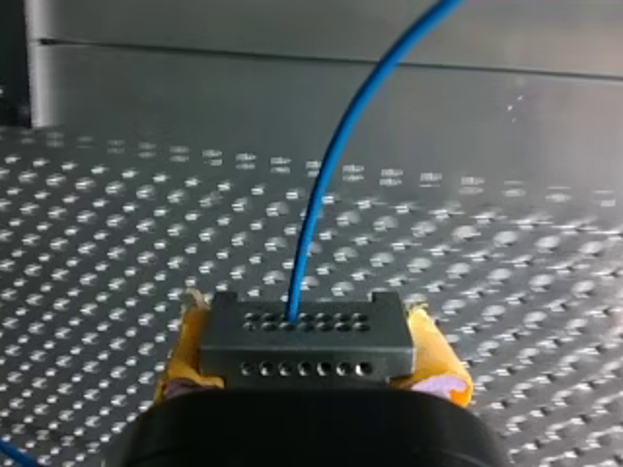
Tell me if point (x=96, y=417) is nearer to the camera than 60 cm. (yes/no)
Yes.
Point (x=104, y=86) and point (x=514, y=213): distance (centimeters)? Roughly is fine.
Around 23 cm.
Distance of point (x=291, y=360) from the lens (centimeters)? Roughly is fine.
Around 11 cm.
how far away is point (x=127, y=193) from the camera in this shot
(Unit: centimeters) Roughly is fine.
Around 34 cm.
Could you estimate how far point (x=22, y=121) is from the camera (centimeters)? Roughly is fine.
Around 35 cm.
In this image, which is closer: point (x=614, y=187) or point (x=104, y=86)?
Point (x=614, y=187).
